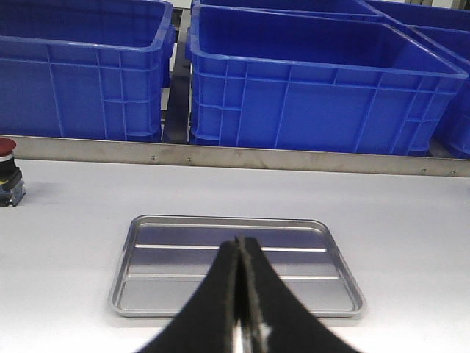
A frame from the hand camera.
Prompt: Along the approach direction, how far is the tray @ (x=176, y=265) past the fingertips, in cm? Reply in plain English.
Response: 21.7 cm more.

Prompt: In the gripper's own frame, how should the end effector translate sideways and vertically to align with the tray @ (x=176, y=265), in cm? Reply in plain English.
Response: Move 6.2 cm left and 15.5 cm down.

